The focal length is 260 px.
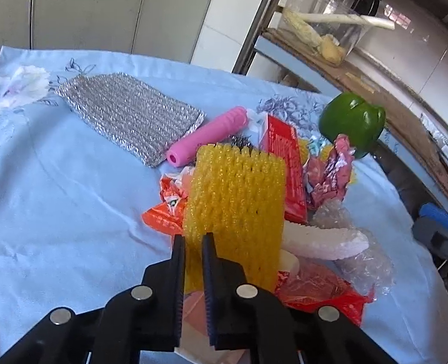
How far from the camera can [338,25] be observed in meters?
0.545

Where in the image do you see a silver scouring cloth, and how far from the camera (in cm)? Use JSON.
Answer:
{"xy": [128, 117], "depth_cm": 22.7}

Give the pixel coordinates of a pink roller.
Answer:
(209, 140)

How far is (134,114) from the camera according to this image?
23.1 centimetres

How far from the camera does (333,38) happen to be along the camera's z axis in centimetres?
58.4

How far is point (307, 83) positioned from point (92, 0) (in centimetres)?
66.0

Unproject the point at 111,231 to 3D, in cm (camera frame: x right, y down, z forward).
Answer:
(-7.4, 3.4, 16.2)

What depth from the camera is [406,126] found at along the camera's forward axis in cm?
51.5

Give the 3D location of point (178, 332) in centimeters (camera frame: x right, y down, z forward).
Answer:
(-1.2, 4.3, 6.5)

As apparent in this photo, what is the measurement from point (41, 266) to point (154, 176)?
11.3 centimetres

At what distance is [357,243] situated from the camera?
0.521 feet

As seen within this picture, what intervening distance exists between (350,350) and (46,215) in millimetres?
181

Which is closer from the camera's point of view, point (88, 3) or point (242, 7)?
point (88, 3)

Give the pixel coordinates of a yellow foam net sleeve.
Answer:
(235,211)

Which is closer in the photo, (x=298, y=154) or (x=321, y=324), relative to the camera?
(x=321, y=324)

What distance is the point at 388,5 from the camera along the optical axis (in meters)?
0.598

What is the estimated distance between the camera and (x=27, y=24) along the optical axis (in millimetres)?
466

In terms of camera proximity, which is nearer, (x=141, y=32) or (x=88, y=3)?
(x=88, y=3)

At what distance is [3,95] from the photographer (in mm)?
187

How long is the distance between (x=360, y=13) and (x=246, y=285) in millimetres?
789

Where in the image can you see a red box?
[291,162]
